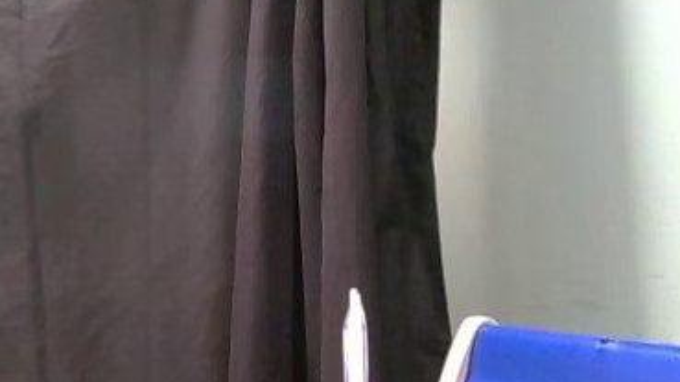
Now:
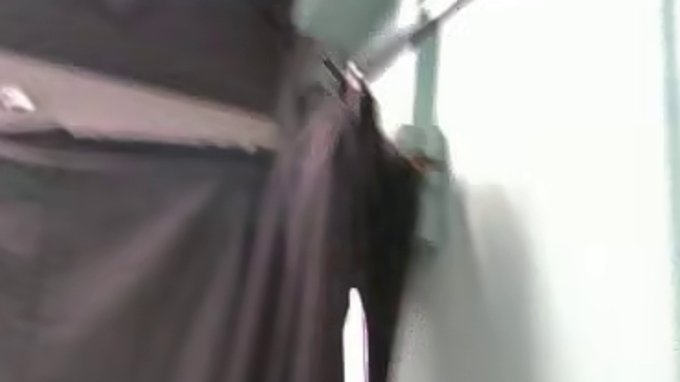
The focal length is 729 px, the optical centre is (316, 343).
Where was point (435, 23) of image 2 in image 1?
out of view
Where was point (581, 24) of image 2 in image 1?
out of view
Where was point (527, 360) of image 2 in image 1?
out of view
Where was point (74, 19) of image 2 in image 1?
out of view
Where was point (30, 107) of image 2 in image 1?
out of view
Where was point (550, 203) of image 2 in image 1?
out of view
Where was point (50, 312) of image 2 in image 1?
out of view
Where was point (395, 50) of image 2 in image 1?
out of view
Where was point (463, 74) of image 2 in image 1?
out of view
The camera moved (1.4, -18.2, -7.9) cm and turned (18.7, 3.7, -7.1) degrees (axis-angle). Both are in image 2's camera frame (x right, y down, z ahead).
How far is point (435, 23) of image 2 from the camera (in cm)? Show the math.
Match in image 1: out of view, so can't triangulate
Estimated depth ≈ 165.2 cm
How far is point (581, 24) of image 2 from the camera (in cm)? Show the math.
Match in image 1: out of view, so can't triangulate
Estimated depth ≈ 112.8 cm
